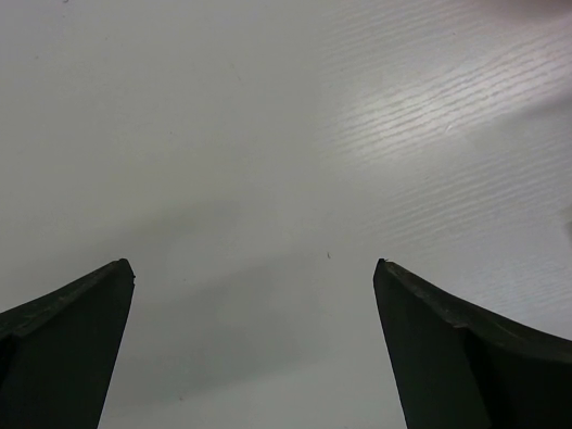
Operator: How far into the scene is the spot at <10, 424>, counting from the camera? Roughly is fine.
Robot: 79 millimeters
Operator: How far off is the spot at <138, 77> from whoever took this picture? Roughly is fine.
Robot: 279 millimeters
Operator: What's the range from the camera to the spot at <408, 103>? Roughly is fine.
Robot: 275 millimeters
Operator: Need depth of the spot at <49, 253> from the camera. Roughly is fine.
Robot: 292 millimeters
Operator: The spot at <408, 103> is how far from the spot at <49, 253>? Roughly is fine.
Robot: 265 millimeters
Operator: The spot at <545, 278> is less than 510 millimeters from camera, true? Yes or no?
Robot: yes
